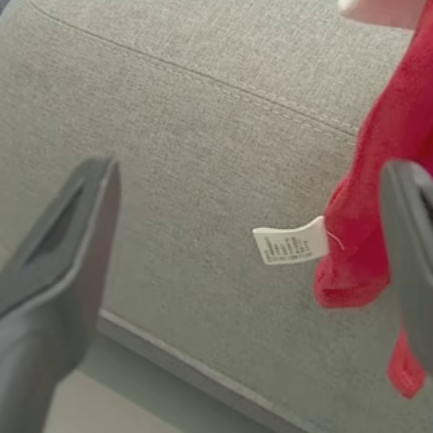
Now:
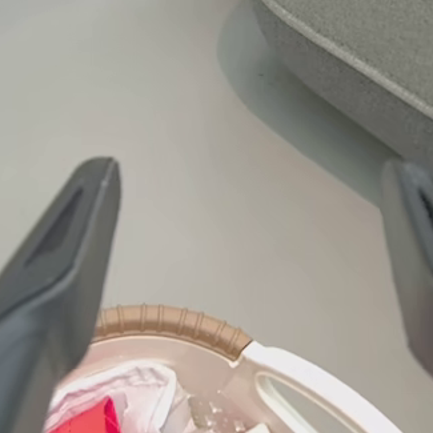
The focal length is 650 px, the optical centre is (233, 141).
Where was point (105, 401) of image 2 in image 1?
out of view
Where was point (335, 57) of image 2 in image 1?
hidden
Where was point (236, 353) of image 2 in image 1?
out of view
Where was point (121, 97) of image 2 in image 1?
out of view
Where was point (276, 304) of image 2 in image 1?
out of view
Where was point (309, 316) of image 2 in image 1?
out of view
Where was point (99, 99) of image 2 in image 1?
out of view
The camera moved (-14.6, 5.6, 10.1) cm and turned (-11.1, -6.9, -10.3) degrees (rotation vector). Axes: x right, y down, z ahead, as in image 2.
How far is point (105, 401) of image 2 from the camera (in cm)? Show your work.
Match in image 1: out of view, so can't triangulate
Depth by eye ≈ 25.6 cm
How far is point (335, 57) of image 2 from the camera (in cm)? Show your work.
Match in image 1: hidden, so can't triangulate
Depth by eye ≈ 42.7 cm
